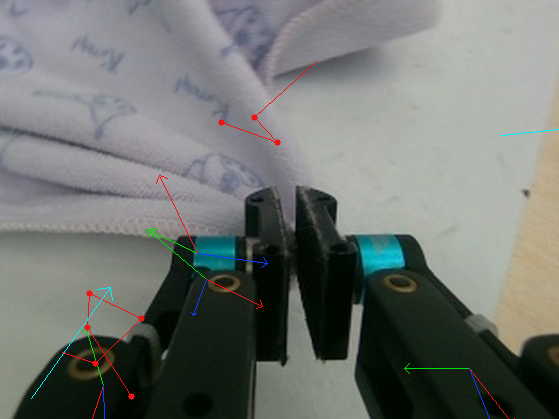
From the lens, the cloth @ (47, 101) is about 103 millimetres away.
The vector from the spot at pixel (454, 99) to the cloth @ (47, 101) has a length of 159 millimetres.
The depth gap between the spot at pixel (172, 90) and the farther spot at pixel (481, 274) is 24 millimetres.
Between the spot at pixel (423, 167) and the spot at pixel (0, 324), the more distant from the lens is the spot at pixel (423, 167).
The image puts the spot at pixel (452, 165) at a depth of 161 millimetres.
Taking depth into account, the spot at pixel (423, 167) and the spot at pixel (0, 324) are 159 millimetres apart.
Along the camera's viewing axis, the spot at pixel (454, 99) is 175 millimetres out.
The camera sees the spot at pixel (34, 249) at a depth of 124 millimetres.
